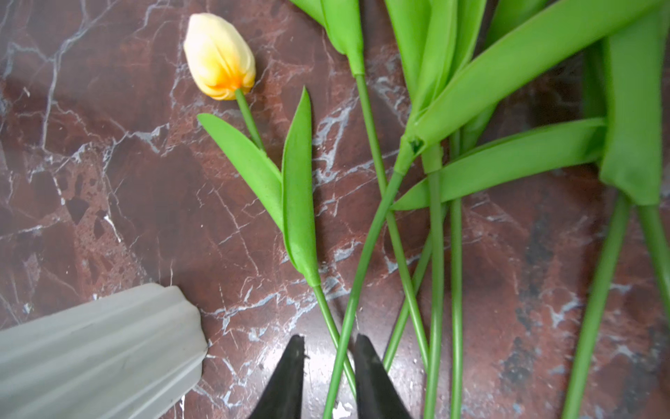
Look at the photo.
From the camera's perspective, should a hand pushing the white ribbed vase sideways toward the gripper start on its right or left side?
left
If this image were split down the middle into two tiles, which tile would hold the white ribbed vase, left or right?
left
